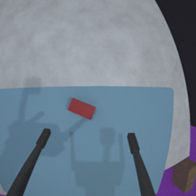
Estimate the real-world distance between point (153, 175) and the block at (82, 108). Report lengths in m. Round it. Leave out the unit.

0.29

distance camera the block at (82, 108)
Report lengths in m. Round it. Leave out the unit.

0.23

How far into the scene is point (62, 188), counting from the camera (m)? Round it. Leave out the unit.

0.26

Work out how far point (87, 3) is from the camera's viewpoint. Report lengths in m. Round it. Leave out the unit.

0.25

